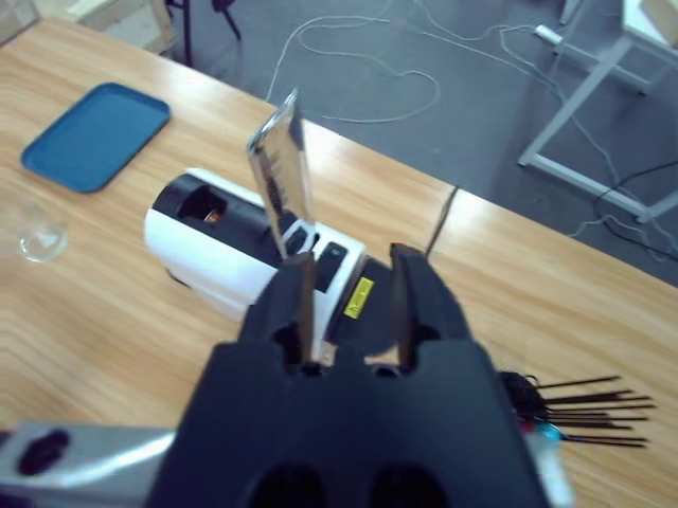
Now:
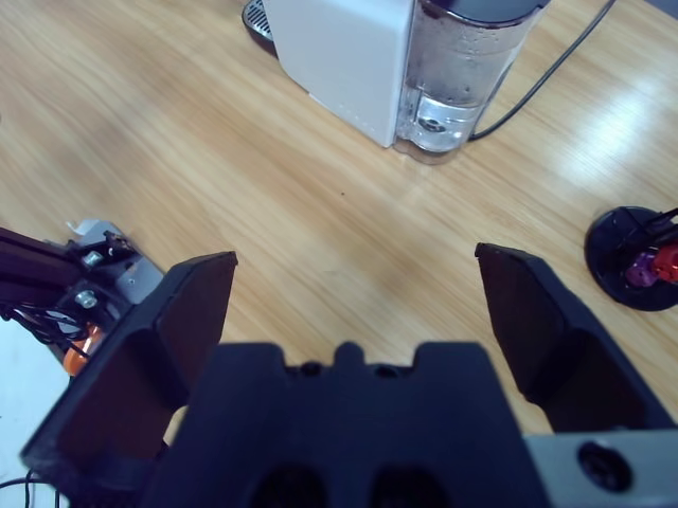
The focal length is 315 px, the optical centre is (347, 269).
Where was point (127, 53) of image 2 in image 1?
[49, 309]
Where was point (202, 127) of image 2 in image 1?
[143, 378]
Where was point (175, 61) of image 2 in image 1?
[103, 312]
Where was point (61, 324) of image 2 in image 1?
out of view
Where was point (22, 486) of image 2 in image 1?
out of view
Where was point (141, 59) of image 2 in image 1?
[66, 314]
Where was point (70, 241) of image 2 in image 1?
out of view
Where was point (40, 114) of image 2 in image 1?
out of view
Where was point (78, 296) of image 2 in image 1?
out of view
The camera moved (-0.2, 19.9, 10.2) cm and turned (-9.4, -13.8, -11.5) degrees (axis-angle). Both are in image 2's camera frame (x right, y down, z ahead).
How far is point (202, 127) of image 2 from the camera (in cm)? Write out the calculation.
Same point in image 1: (143, 378)
Lens distortion: small
Without the rotation = (143, 378) rotated by (9.4, 13.8, 11.5) degrees = (232, 285)
Parallax in y = 285 - 127 = 158 px
Pixels from centre = 285 - 269 = 16 px
Depth = (focal length · move down - pixels from centre · move ahead) / parallax = (315 · 19.9 - 16 · 10.2) / 158 = (6268.5 - 163.2) / 158 = 6105.3 / 158 = 38.6 cm
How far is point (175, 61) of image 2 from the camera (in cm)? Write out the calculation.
Same point in image 1: (103, 312)
Lens distortion: small
Without the rotation = (103, 312) rotated by (9.4, 13.8, 11.5) degrees = (208, 222)
Parallax in y = 222 - 61 = 161 px
Pixels from centre = 222 - 269 = -47 px
Depth = (focal length · move down - pixels from centre · move ahead) / parallax = (315 · 19.9 - (-47) · 10.2) / 161 = (6268.5 - (-479.4)) / 161 = 6747.9 / 161 = 41.9 cm
